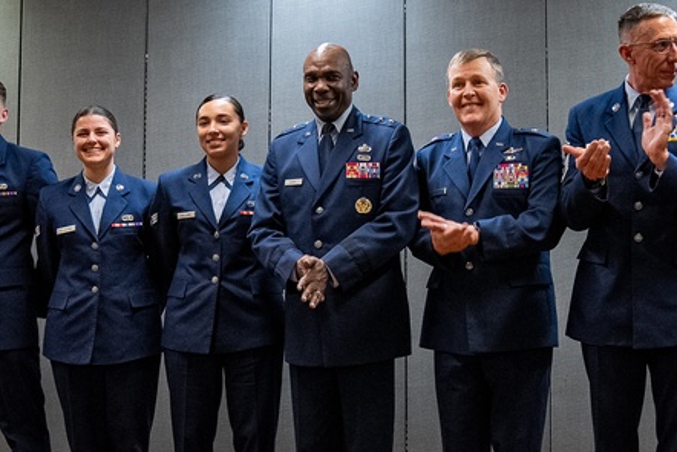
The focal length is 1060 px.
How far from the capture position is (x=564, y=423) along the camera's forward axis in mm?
4694

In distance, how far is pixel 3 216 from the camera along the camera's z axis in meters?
4.13

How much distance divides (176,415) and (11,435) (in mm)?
677

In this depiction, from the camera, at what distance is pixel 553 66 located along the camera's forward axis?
4.90 meters

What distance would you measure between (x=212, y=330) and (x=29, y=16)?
8.92ft

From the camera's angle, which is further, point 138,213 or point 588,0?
point 588,0

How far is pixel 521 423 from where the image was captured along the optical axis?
131 inches

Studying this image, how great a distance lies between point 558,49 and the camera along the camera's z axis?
490cm

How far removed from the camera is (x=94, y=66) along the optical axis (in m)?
5.61

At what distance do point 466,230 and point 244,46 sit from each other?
2475 mm

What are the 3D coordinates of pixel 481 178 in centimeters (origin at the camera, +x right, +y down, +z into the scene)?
(46, -15, 343)

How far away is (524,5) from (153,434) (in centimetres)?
271

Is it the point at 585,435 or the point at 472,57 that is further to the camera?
the point at 585,435

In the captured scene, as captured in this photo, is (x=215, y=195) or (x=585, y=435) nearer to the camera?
(x=215, y=195)

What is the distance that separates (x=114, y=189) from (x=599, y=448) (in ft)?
6.54

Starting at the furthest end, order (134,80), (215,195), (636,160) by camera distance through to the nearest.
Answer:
(134,80) > (215,195) > (636,160)

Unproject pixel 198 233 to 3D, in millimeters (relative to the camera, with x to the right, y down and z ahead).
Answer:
(-485, 32, 3822)

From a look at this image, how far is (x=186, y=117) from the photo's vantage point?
545 centimetres

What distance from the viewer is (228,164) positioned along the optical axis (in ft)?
12.9

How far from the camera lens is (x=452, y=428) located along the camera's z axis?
3.41 m

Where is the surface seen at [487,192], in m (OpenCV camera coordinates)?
(0.48, -0.11, 3.40)

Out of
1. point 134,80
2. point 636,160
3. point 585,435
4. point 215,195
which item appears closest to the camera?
point 636,160

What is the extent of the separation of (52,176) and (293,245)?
4.06 feet
